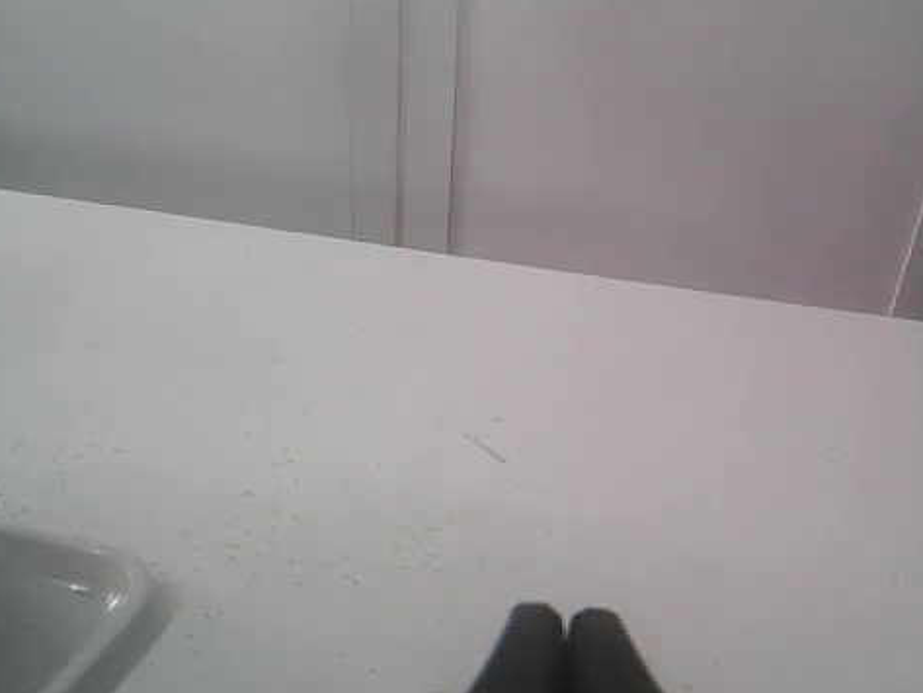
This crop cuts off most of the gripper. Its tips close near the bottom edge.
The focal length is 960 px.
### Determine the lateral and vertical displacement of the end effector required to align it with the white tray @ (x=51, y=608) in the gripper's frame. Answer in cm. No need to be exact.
Left 19 cm; down 13 cm

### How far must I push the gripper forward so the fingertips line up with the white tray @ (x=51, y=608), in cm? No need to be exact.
23 cm

